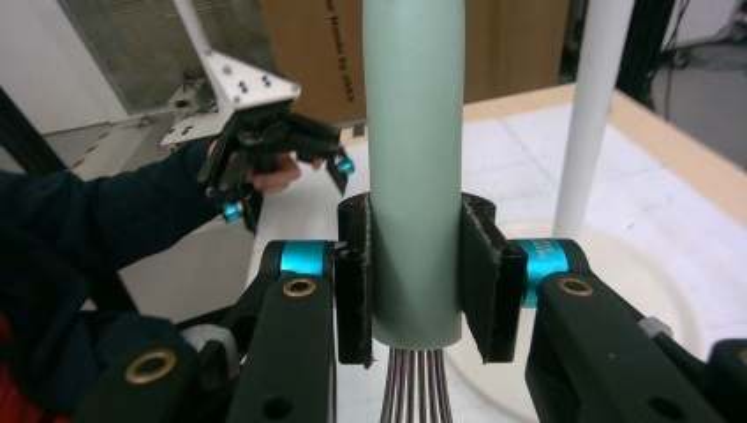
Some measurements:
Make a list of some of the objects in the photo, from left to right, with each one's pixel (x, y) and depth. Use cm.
- brown cardboard box: [513, 46], 186.8 cm
- white pole: [605, 32], 19.3 cm
- white plate: [624, 268], 34.1 cm

